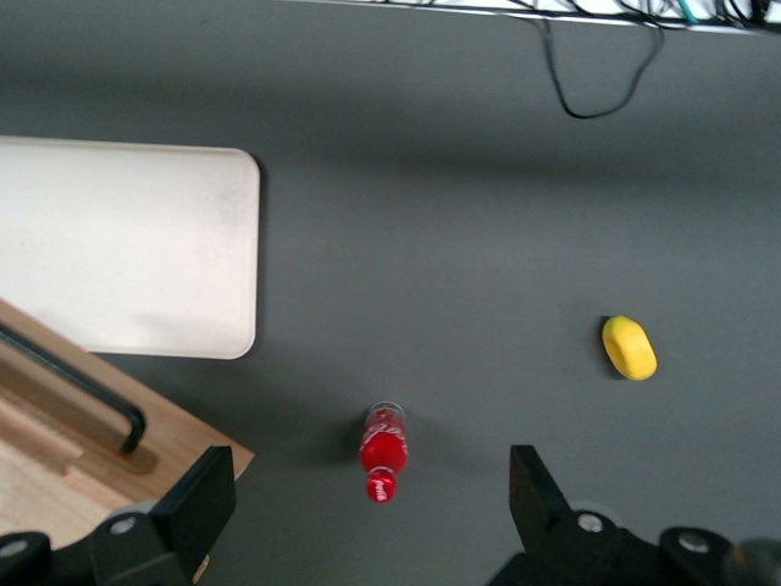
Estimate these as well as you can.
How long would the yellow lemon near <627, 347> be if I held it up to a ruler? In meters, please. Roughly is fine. Maybe 0.08 meters.
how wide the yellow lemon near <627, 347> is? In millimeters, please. About 49 millimeters.
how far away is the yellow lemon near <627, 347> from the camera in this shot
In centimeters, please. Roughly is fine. 57 centimeters from the camera.
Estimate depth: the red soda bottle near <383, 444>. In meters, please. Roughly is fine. Close to 0.50 meters.
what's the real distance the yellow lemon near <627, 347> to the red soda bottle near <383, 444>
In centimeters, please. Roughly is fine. Just about 32 centimeters.
